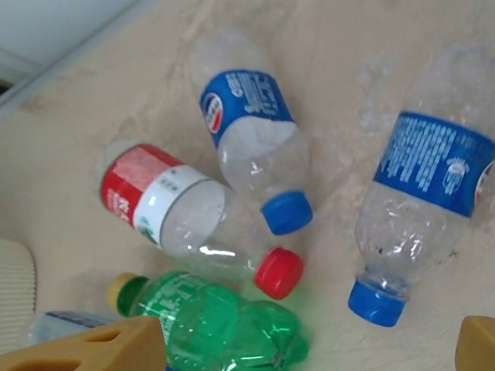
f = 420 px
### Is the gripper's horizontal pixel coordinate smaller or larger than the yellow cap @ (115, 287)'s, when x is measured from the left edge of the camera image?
larger

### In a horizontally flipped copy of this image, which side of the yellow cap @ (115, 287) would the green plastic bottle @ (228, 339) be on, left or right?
left

